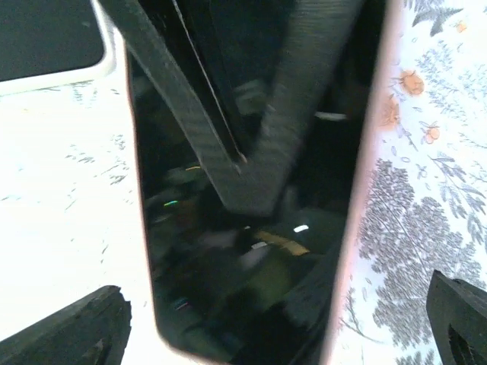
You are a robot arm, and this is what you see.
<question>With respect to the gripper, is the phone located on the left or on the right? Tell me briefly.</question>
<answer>The answer is left.</answer>
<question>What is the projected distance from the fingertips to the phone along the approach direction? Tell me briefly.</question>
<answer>Something like 12.8 centimeters.</answer>
